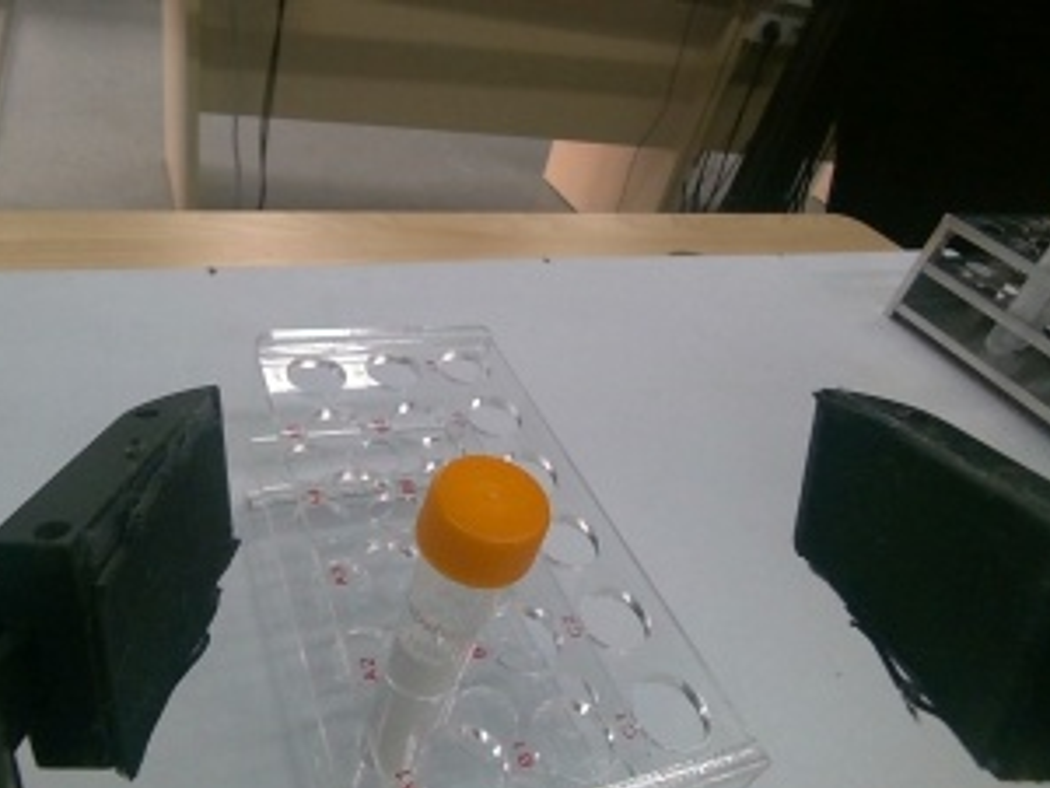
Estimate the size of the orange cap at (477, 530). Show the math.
Actual size ≈ 2.1 cm
Edges: (453, 579), (510, 467)
Size in the image = sqrt((510 - 453)^2 + (579 - 467)^2) = 126 px
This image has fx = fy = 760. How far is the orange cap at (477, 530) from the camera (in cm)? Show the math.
Depth = focal length * actual size / size in the image = 760 * 2.1 / 126 = 12.7 cm
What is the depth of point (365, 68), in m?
1.467
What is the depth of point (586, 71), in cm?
158.6
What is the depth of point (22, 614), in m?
0.064
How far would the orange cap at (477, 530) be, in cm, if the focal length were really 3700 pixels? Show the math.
Depth = focal length * actual size / size in the image = 3700 * 2.1 / 126 = 61.7 cm
